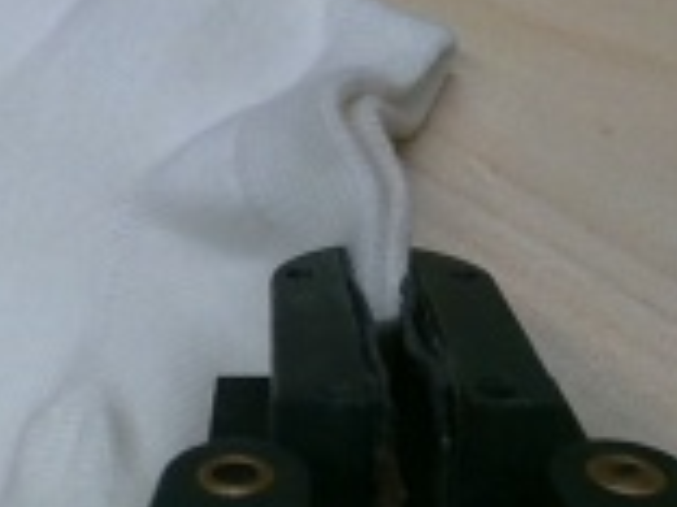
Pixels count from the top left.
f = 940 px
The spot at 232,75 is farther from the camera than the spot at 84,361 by 2.0 centimeters.
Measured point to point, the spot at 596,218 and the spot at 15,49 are 8.4 centimeters apart.
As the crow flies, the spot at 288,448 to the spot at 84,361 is 3.4 centimeters.
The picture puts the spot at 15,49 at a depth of 13.2 centimeters.
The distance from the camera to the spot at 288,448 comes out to 7.5 centimeters.
